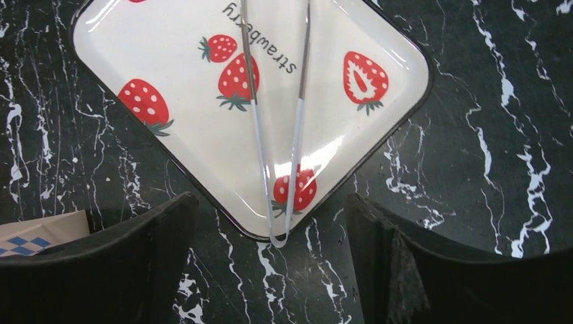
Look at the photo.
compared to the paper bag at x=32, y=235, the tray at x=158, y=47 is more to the right in this shot.
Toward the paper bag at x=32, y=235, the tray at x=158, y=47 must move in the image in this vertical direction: down.
